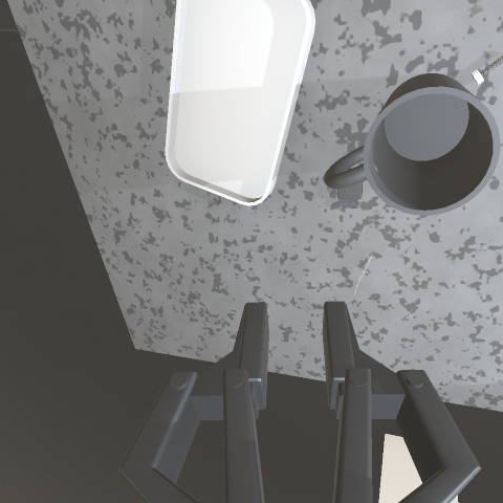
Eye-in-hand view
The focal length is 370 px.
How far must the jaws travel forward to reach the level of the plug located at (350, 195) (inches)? ~7.4in
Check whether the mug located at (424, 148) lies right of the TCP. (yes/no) yes
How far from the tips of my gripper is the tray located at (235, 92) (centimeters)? ~24.5cm
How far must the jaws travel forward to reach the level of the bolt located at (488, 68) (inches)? ~7.4in
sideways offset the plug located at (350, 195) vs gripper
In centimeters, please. right 5.1cm
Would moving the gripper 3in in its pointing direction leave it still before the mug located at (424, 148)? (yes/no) yes
